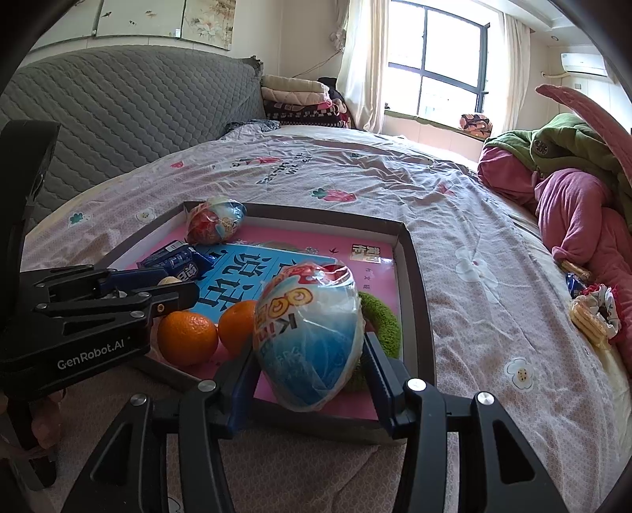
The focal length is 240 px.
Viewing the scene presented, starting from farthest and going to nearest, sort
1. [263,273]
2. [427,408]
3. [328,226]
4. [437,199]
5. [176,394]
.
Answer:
[437,199] > [328,226] > [263,273] > [176,394] > [427,408]

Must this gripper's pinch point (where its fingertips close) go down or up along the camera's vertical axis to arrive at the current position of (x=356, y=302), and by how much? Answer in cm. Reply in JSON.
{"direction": "up", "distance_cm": 2.6}

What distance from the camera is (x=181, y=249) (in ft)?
0.663

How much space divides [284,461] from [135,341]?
0.093 metres

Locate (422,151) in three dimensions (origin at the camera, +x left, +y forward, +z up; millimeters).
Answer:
(-510, 944, 585)

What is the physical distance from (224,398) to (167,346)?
0.255 ft

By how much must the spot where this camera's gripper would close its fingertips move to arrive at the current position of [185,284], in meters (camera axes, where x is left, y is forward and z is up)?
(0.084, 0.013, 0.031)

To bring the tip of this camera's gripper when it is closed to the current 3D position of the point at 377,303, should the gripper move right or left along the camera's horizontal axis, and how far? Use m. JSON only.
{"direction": "right", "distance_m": 0.042}

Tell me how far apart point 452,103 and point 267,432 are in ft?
12.459

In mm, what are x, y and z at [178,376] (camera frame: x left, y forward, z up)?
(70, 104, -52)

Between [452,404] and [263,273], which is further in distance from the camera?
[263,273]

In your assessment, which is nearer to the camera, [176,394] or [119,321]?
[119,321]

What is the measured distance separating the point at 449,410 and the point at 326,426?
5.9 cm

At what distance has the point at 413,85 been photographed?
229.9 cm

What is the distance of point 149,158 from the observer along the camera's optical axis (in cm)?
69.1

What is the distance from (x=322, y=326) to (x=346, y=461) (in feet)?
0.271

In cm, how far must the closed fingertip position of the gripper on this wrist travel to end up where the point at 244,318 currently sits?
4.4

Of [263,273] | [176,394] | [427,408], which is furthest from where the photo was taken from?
[263,273]

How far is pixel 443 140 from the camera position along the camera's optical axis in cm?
214.4

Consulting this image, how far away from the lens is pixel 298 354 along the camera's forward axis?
3.15 inches

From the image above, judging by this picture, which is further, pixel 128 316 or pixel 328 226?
pixel 328 226

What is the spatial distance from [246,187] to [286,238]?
8.36 inches

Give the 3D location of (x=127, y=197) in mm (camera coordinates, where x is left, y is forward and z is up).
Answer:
(387, 375, 164)

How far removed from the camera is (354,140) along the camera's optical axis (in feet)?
3.380

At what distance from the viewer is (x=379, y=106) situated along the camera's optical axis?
78.85 inches

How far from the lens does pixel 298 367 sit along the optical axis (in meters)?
0.079

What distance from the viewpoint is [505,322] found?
18.4 centimetres
